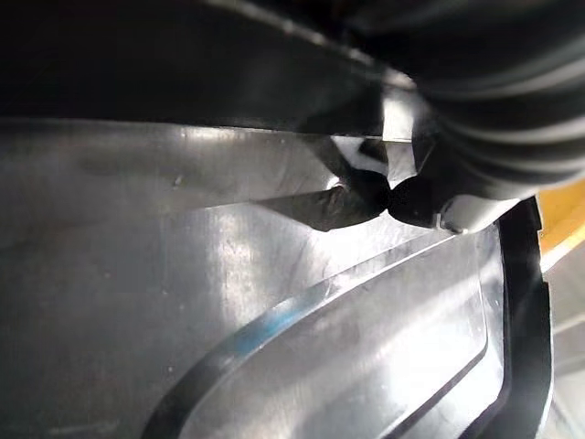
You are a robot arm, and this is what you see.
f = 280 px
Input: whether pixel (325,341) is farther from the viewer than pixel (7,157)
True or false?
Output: true
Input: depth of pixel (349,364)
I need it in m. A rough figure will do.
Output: about 0.09 m
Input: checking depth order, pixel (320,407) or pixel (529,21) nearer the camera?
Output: pixel (529,21)
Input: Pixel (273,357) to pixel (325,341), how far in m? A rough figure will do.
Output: about 0.02 m
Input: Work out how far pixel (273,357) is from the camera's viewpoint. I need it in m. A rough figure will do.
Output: about 0.08 m
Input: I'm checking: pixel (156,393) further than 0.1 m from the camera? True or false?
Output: false
